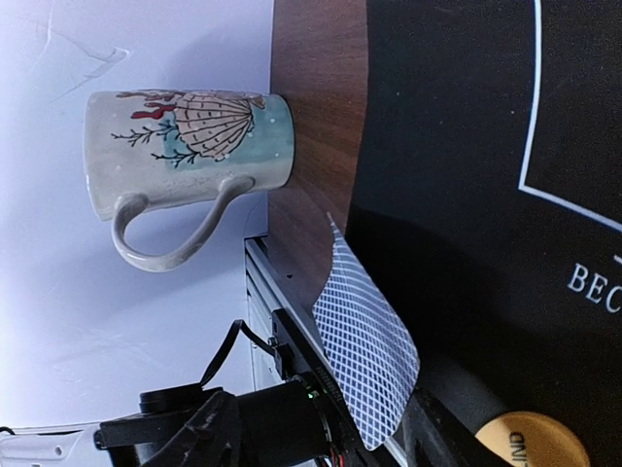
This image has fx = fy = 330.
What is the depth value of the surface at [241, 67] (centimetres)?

That's 29.9 cm.

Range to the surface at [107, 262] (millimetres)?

About 321 mm from the camera.

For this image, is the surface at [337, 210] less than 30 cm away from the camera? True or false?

true

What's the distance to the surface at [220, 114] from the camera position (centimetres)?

19.6 cm or so.

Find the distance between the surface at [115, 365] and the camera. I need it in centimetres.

Roughly 37.0 cm.

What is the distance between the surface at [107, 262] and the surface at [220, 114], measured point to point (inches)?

~9.5 in

